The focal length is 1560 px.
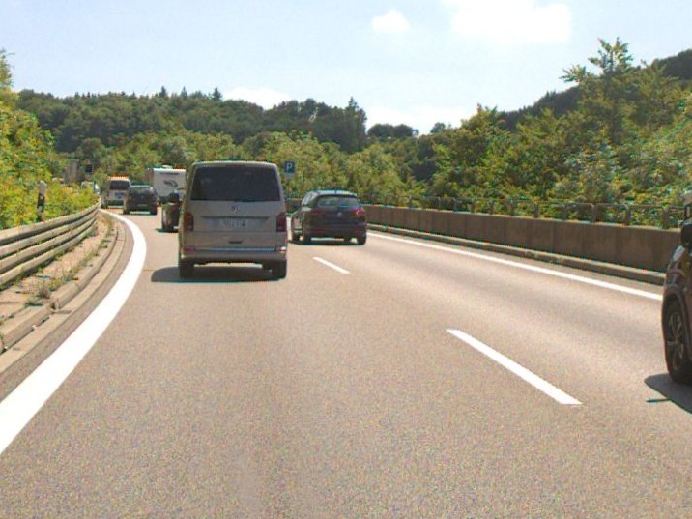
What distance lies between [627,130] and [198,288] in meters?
39.8

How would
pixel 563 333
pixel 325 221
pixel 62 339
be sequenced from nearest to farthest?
pixel 62 339 < pixel 563 333 < pixel 325 221

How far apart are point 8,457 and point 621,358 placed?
7.42m

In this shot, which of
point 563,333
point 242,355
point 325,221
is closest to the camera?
point 242,355

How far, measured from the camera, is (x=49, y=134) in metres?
60.1

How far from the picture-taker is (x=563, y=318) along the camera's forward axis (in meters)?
19.1

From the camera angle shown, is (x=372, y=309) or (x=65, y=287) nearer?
(x=372, y=309)

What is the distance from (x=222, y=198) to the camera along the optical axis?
25.7 m

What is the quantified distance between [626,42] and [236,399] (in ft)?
174

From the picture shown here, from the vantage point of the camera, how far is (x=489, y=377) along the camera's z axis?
12994 mm

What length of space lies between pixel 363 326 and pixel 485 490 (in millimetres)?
9824

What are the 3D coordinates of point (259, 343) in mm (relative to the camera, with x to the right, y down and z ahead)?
(-861, 797, 15572)

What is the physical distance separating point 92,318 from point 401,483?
1052 cm

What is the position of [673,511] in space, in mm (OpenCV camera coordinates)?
(1577, 1157, 7660)

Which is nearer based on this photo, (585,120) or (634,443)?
(634,443)

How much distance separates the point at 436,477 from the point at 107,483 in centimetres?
173

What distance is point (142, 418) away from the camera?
34.1 feet

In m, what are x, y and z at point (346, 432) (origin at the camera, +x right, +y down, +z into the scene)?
(0.00, 1.04, 9.90)

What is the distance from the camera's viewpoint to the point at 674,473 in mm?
8694

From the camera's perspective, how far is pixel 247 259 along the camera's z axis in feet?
84.4

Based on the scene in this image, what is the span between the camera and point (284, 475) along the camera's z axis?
8.56 m

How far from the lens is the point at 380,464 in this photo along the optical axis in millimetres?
8724
